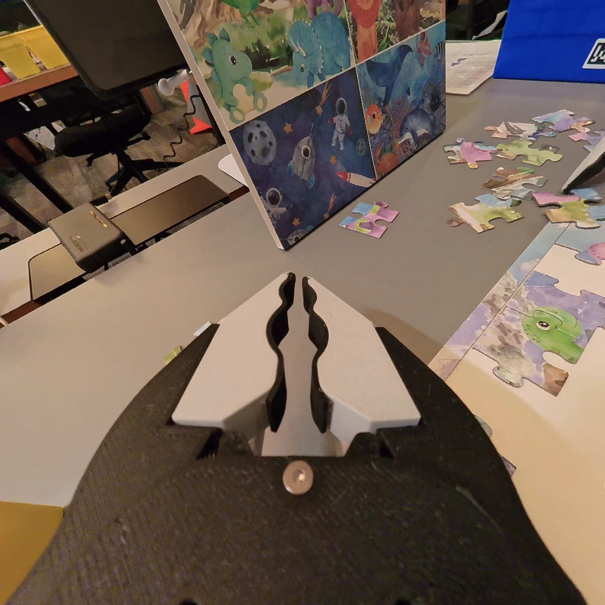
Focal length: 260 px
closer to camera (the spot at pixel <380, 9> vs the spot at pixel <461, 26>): the spot at pixel <380, 9>
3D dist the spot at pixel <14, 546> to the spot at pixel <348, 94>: 39 centimeters
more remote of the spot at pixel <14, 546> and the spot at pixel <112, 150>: the spot at pixel <112, 150>
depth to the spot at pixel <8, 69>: 97 centimeters
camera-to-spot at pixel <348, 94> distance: 25 centimeters
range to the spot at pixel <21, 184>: 248 centimeters
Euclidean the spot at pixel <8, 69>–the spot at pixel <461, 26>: 223 centimeters
